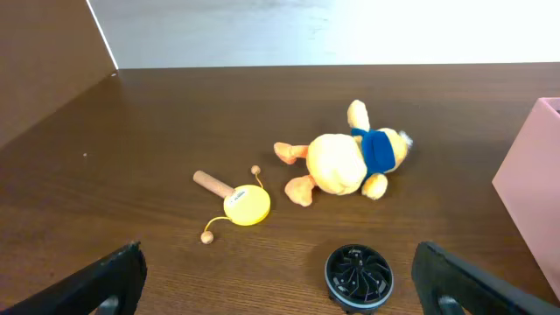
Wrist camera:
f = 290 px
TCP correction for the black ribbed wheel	6.0 centimeters right, 10.4 centimeters down
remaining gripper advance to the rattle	18.7 centimeters
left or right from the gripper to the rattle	left
